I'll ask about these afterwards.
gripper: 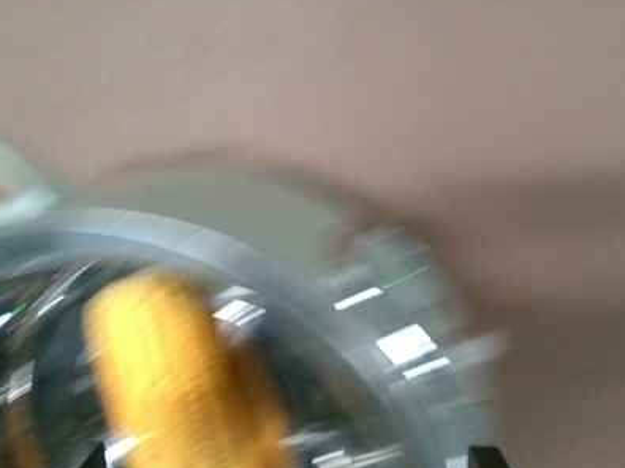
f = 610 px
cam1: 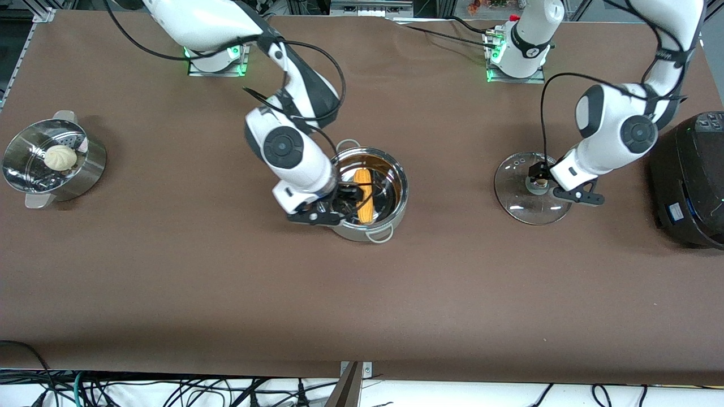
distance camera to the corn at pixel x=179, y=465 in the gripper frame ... 0.212 m
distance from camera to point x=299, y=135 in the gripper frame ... 0.306 m
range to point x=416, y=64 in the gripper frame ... 0.289 m
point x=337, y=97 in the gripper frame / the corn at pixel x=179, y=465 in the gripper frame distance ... 0.180 m
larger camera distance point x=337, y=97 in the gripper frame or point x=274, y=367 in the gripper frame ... Point x=337, y=97 in the gripper frame
